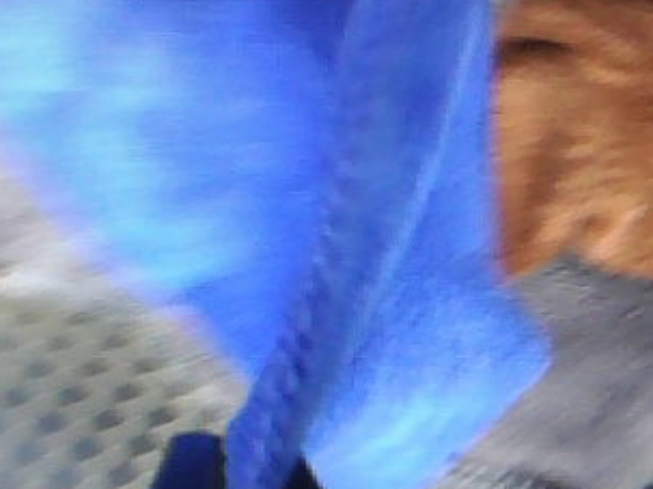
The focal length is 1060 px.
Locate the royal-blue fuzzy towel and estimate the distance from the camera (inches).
(188, 89), 8 in
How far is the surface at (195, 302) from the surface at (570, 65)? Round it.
Approximately 4 in
